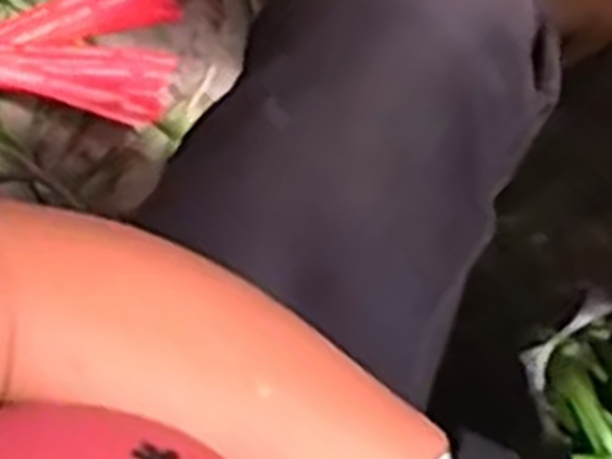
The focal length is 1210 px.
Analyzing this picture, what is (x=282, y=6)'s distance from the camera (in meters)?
0.462

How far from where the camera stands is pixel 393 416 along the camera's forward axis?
1.268 feet

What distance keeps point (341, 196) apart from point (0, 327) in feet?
0.480

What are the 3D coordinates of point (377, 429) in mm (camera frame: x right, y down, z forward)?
(21, 61, 382)

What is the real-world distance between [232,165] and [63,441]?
186 mm

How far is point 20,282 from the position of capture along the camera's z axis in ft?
1.169

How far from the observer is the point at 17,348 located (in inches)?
13.52

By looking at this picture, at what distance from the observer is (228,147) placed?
1.484 feet

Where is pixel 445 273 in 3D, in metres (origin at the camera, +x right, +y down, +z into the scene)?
(0.052, 0.016, 0.470)

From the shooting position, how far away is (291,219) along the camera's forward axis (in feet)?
1.452

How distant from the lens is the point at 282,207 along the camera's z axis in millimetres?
441

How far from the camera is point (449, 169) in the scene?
1.476ft

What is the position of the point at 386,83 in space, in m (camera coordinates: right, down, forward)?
(0.028, -0.052, 0.432)

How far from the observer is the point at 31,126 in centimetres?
80.4
